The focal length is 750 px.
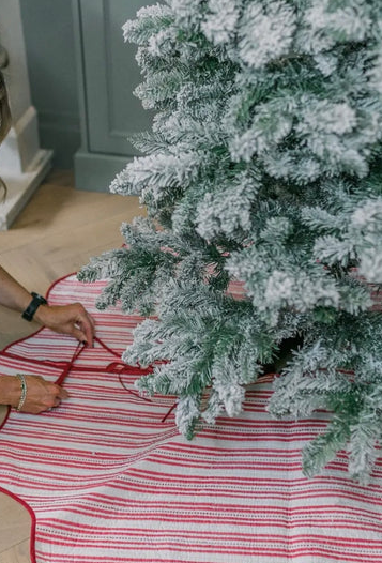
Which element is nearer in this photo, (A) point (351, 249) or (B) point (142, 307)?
(A) point (351, 249)

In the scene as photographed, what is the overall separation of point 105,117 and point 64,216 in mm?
330

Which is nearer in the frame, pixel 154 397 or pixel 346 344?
pixel 346 344

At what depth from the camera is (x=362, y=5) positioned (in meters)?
0.91

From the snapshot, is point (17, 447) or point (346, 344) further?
point (17, 447)

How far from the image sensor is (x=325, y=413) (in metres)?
1.46

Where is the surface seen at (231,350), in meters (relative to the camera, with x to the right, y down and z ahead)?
(0.06, 0.11, 1.21)

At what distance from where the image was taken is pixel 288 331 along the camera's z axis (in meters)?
1.27

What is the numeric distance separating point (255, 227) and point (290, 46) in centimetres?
29

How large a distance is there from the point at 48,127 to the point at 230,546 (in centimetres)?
161

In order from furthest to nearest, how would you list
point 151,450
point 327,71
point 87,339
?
1. point 87,339
2. point 151,450
3. point 327,71

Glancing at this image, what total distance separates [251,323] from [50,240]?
1078 mm

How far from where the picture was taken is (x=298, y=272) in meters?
1.06

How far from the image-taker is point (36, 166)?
7.96 ft

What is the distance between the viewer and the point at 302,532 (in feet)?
4.23

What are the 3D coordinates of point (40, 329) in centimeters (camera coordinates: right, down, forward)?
(-37, 12, 185)

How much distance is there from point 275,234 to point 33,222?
4.29 ft

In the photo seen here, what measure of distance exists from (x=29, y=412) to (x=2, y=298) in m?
0.31

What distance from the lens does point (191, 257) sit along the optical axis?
1.37 m

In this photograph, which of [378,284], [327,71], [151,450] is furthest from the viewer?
[151,450]

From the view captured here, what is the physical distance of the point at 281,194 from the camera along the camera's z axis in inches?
47.4

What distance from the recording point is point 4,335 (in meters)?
1.83

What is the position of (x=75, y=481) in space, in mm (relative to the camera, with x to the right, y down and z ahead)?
(-222, 381, 1457)
